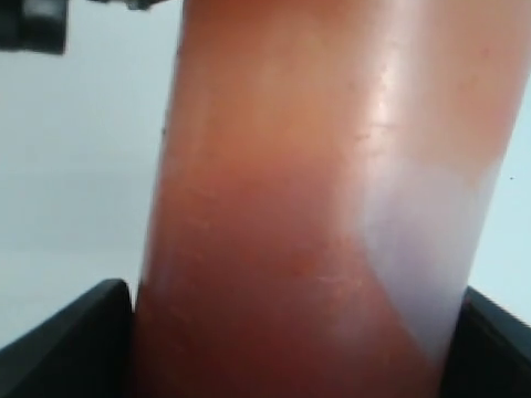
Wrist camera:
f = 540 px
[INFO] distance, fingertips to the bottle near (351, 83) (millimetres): 64
